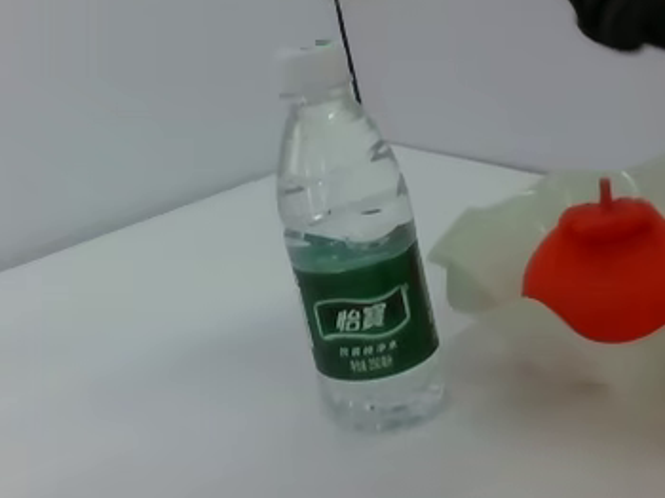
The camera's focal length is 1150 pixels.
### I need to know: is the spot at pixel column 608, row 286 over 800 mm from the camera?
no

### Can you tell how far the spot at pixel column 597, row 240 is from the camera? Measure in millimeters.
around 532 mm

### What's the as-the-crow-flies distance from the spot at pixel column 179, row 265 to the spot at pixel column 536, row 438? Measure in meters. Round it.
around 0.39 m

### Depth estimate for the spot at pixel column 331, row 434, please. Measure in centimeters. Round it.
around 55 cm

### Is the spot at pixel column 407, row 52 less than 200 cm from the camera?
yes

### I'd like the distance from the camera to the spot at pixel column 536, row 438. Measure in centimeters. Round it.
around 51 cm

